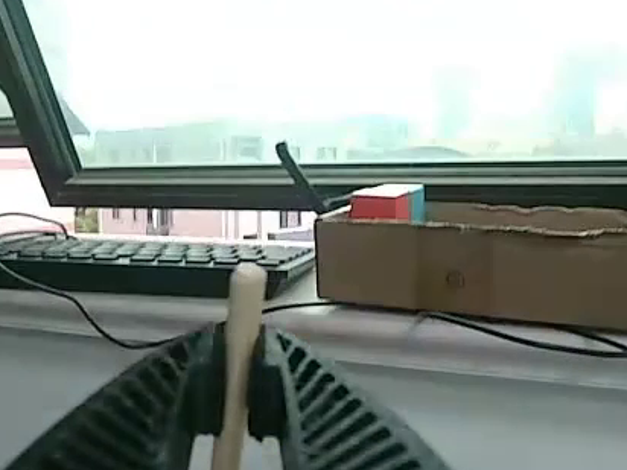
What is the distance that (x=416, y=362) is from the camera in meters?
0.392

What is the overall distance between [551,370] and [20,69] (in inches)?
29.18

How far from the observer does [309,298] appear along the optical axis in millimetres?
421

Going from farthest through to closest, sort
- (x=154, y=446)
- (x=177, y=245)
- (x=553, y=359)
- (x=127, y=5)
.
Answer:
(x=127, y=5) → (x=177, y=245) → (x=553, y=359) → (x=154, y=446)

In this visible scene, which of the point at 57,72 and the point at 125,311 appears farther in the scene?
the point at 57,72

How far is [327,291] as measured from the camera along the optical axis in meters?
0.409

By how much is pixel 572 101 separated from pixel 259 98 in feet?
1.114

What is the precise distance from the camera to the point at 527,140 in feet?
2.404

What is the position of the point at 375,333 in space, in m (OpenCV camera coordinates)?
(0.035, 0.056, 0.391)

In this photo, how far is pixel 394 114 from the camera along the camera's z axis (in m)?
0.761

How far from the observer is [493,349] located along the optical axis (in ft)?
1.214

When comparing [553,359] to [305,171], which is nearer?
[553,359]

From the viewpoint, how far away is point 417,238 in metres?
0.379

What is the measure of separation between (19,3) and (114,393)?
0.857 meters

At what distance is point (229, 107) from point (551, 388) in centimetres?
53.9

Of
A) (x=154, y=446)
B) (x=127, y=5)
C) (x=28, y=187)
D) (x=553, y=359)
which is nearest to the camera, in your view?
(x=154, y=446)

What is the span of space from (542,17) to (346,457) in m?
0.663

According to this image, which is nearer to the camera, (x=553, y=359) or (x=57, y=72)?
(x=553, y=359)

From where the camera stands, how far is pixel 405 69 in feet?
2.414

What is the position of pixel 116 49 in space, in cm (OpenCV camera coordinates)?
(-24.1, -22.7, 82.3)

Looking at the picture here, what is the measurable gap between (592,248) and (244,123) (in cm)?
54.1

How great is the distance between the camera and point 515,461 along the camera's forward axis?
16.11 inches

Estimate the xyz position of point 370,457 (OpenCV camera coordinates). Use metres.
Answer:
(0.008, 0.030, 0.095)
